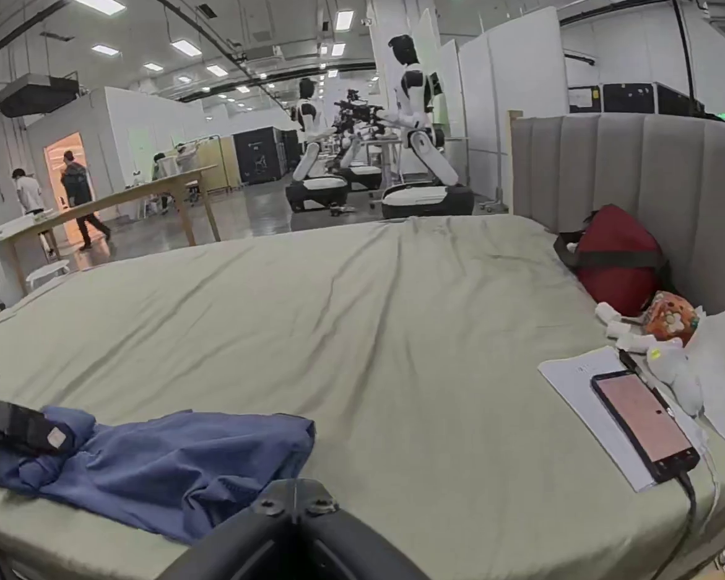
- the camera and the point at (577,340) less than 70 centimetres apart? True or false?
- true
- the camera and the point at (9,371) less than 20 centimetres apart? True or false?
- false
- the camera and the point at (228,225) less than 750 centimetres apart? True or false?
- true
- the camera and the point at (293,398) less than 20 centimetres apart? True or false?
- false
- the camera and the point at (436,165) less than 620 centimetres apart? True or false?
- true
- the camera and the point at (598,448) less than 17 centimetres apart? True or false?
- false
